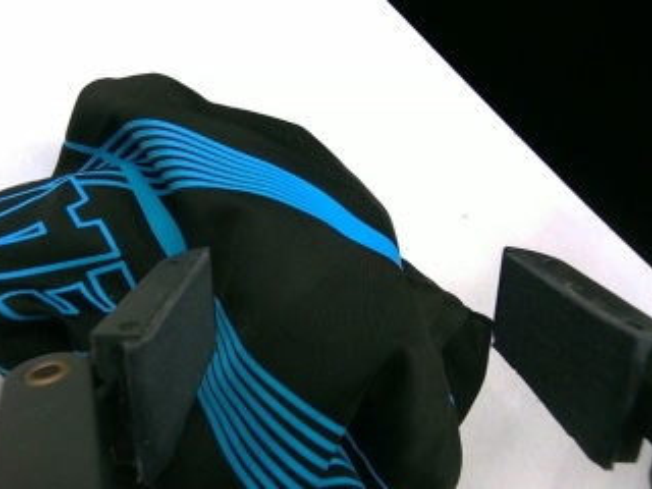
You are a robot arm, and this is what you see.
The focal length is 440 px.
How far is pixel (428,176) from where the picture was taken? About 338 millimeters.
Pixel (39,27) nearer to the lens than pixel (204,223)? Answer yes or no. No.
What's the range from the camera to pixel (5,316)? About 119 millimeters.
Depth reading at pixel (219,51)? About 313 millimeters.
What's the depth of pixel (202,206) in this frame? About 128 millimeters.
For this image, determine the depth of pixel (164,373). About 70 millimeters.
